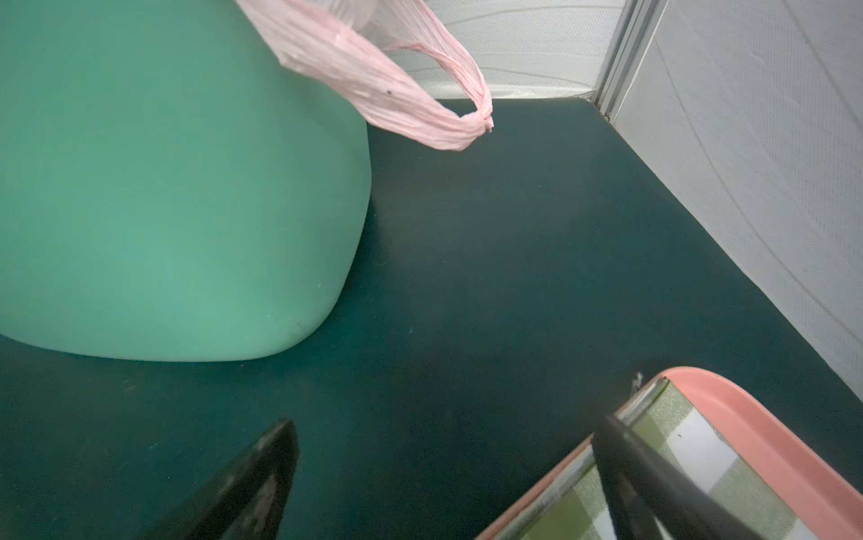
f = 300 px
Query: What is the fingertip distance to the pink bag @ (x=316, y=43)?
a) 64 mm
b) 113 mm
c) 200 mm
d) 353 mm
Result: b
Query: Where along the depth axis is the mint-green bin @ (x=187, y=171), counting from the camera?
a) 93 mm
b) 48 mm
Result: a
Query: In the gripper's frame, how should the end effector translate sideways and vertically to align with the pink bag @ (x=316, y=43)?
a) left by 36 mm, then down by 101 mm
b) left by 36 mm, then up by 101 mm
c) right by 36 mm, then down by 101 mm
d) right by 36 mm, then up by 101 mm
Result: b
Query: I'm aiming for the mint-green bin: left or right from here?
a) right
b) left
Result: b
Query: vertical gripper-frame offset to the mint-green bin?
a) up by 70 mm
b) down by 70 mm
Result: a
